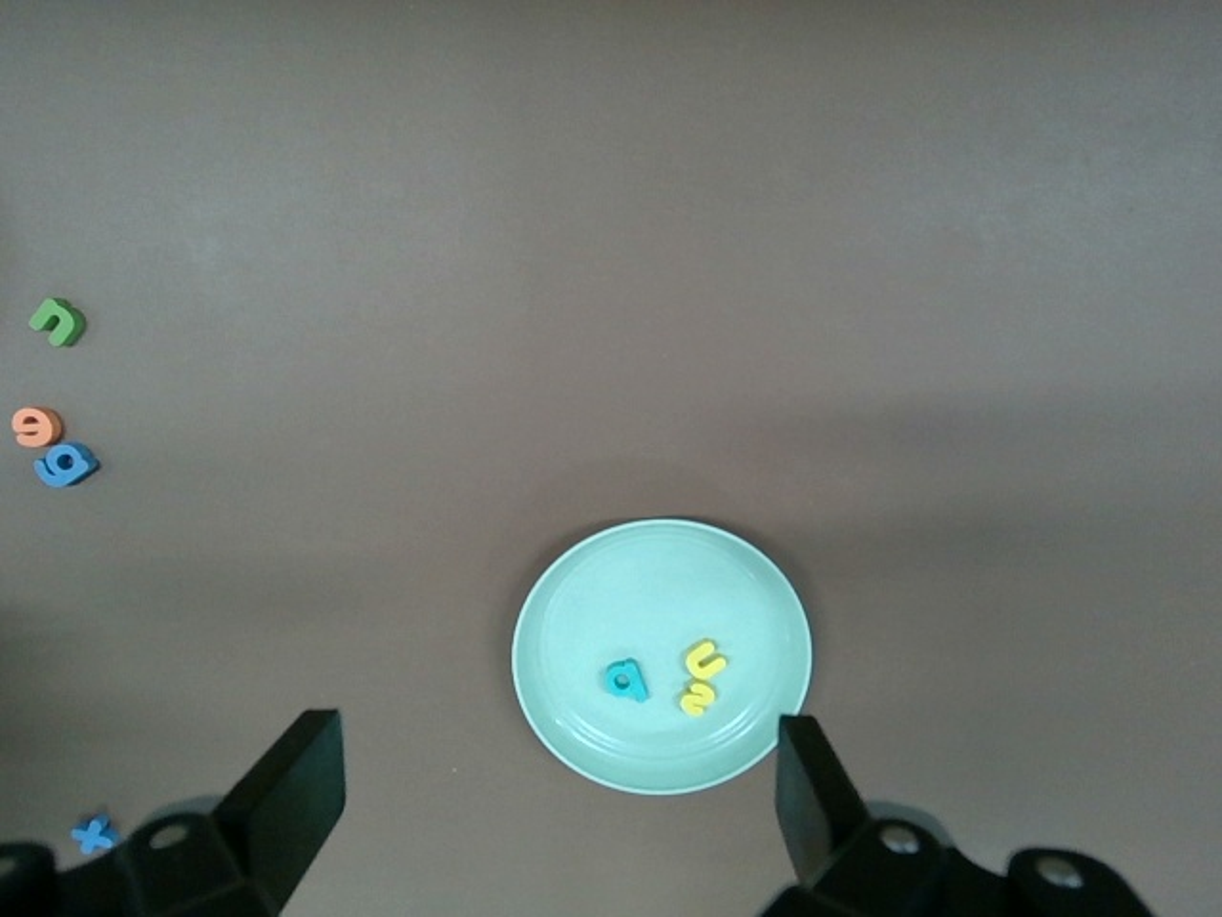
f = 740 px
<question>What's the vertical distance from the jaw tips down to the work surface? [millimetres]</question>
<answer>326</answer>
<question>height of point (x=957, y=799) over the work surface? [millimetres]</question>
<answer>0</answer>
